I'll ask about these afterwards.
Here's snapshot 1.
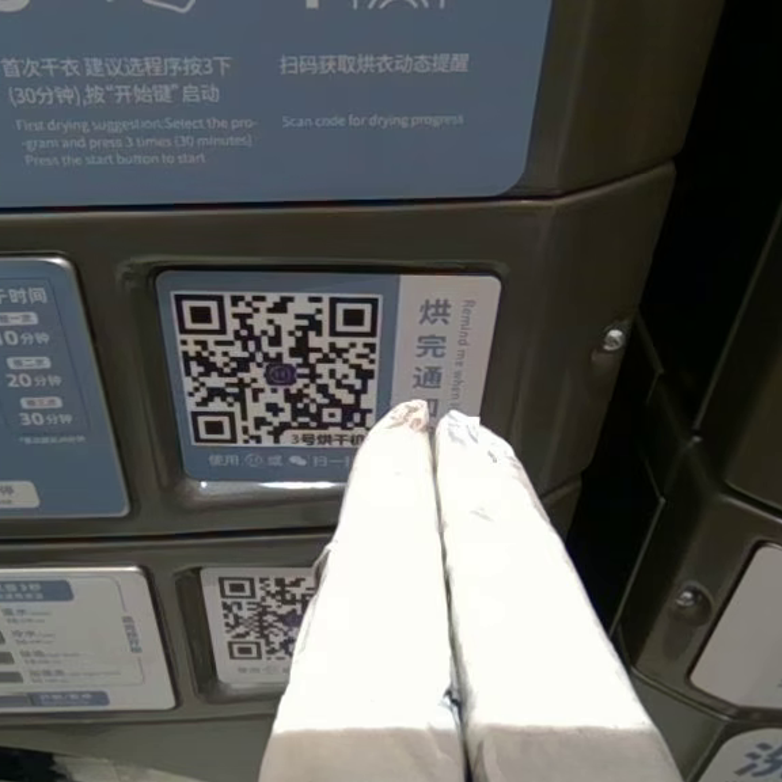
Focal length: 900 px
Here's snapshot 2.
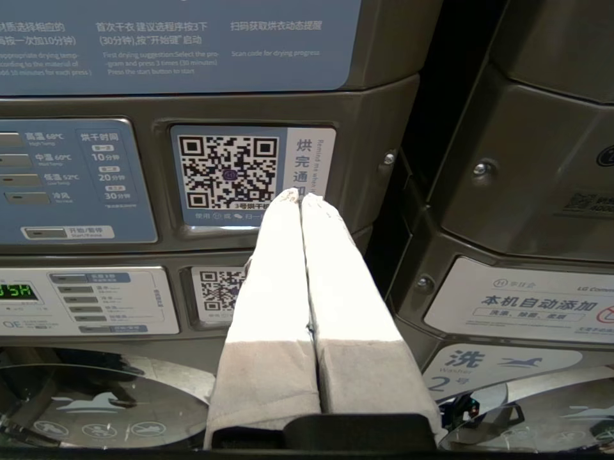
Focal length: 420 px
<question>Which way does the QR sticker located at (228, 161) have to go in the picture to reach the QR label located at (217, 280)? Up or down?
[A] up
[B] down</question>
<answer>B</answer>
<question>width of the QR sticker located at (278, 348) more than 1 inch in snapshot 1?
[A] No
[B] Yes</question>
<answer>B</answer>
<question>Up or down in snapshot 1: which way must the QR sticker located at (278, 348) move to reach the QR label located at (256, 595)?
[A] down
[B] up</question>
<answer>A</answer>
